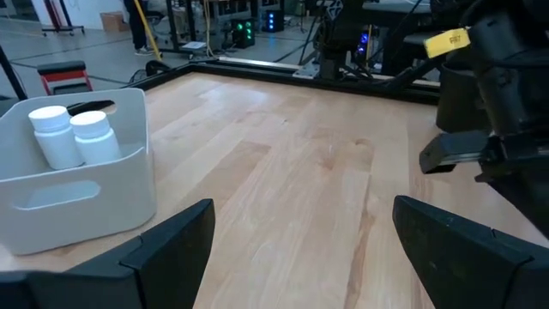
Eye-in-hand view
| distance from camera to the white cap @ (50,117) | 313 mm |
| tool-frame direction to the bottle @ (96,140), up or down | down |
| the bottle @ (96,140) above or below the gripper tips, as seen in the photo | above |
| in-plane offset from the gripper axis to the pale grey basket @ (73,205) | left: 180 mm / down: 60 mm |
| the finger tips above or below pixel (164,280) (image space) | above |
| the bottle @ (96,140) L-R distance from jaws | left: 221 mm |
